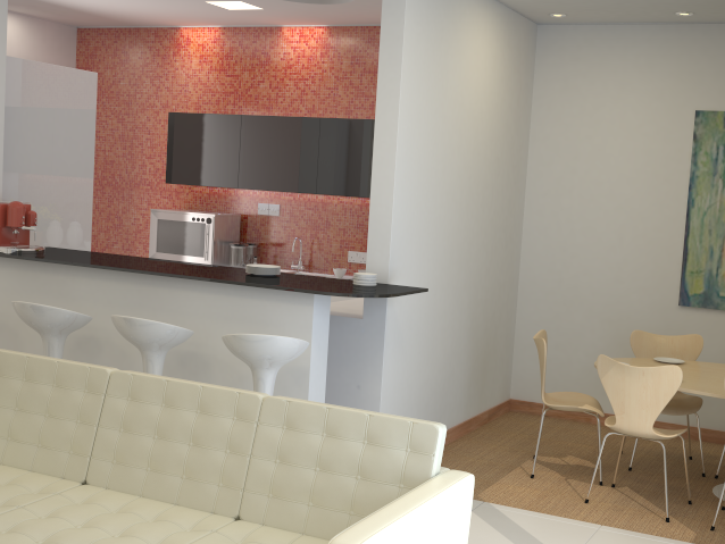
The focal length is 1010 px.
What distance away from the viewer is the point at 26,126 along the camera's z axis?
23.8 feet

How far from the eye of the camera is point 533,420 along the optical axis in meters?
8.04

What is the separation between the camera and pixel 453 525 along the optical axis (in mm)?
3651

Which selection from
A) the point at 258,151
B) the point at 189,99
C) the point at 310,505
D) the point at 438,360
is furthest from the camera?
the point at 189,99

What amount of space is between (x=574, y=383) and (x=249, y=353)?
376cm

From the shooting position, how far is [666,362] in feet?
22.1

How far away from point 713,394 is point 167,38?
6.38 metres

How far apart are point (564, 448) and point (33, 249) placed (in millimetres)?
3907

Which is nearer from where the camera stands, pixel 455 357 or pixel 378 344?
pixel 378 344

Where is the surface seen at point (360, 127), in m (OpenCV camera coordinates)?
(-0.01, -1.22, 8.50)

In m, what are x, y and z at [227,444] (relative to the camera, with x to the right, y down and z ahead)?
(-0.54, 0.70, 4.11)

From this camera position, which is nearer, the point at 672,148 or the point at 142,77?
the point at 672,148

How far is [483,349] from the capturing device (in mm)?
7679

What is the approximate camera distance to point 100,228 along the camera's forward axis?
10308mm

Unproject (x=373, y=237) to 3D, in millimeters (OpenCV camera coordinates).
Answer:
(67, -207, 6105)

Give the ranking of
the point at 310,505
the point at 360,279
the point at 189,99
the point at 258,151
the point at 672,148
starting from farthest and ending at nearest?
the point at 189,99 > the point at 258,151 > the point at 672,148 > the point at 360,279 > the point at 310,505

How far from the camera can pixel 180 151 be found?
937cm

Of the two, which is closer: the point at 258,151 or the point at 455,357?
the point at 455,357

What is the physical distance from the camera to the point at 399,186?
20.0ft

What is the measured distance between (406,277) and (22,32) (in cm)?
539

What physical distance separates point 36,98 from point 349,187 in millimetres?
2599

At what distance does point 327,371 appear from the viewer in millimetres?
6298

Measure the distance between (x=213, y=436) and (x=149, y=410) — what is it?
0.35m
